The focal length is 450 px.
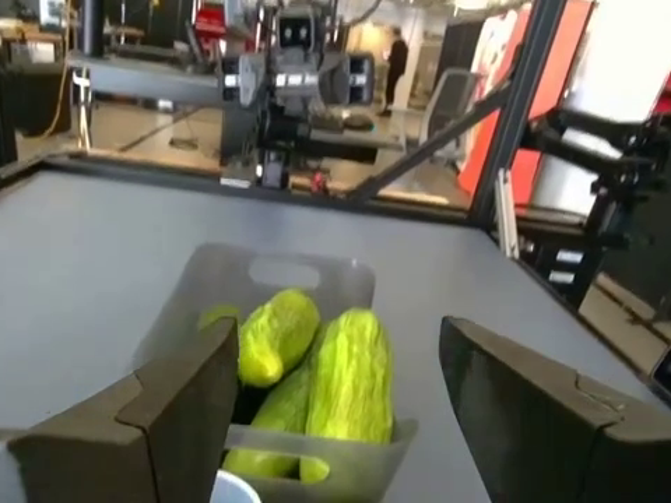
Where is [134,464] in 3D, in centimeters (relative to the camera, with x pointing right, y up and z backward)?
(-2.5, -2.6, -5.3)

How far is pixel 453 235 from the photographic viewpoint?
742mm

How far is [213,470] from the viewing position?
0.084 m

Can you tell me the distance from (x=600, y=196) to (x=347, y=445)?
2.670ft

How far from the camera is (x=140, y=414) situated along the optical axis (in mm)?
60

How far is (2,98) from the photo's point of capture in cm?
133.5

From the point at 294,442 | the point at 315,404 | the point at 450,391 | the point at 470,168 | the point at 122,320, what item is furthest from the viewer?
the point at 470,168

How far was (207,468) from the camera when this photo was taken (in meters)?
0.080

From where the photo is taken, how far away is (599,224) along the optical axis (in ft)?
2.754

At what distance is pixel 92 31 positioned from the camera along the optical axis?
985 mm

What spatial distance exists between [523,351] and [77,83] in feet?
3.889

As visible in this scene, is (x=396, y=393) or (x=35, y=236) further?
(x=35, y=236)

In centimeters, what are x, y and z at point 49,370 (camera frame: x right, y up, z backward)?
(-20.7, -8.7, -30.9)

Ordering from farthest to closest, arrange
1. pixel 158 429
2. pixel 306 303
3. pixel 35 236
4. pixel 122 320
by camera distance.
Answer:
pixel 35 236
pixel 122 320
pixel 306 303
pixel 158 429

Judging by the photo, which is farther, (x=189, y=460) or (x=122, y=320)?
(x=122, y=320)

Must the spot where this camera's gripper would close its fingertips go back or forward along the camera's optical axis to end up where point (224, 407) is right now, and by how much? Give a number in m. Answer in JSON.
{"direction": "back", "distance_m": 0.020}

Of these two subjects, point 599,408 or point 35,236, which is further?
point 35,236

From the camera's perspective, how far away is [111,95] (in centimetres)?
101.3

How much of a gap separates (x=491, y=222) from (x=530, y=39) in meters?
0.285

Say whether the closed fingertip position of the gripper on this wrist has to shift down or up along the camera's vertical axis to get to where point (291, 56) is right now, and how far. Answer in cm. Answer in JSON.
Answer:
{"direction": "up", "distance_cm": 25.4}

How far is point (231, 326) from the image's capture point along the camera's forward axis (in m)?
0.096

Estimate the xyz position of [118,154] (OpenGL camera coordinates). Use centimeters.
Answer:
(-39.4, 17.6, -78.9)

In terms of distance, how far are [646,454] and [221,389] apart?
0.067 metres

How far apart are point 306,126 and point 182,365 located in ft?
2.173

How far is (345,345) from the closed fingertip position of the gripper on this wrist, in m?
0.164

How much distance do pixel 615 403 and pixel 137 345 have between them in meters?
0.351

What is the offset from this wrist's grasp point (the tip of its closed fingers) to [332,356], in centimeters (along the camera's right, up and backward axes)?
(-0.4, -4.2, -15.9)
